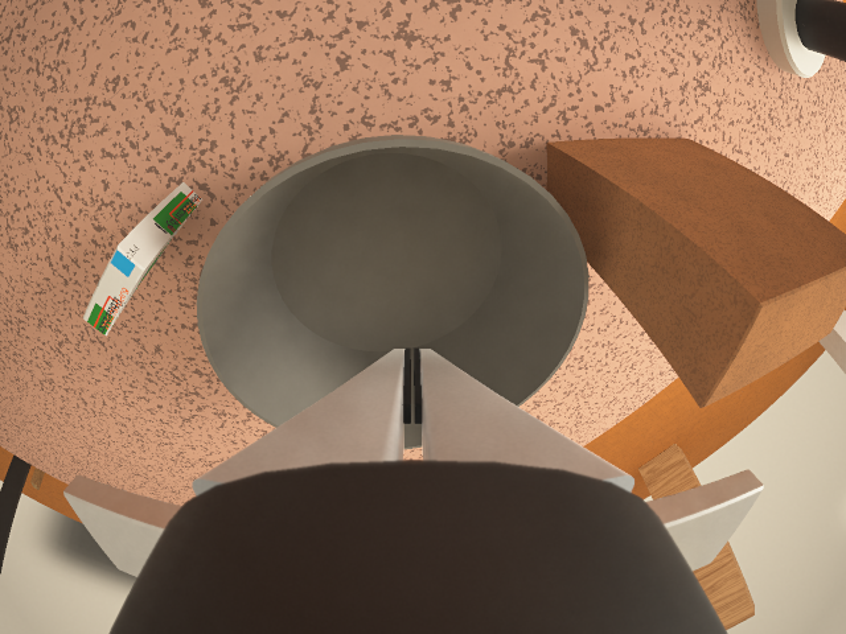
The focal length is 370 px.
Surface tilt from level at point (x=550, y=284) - 76 deg
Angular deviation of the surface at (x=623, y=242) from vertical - 0 deg
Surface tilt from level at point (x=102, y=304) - 0 deg
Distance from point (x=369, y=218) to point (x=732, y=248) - 0.153m
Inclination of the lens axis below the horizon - 49 deg
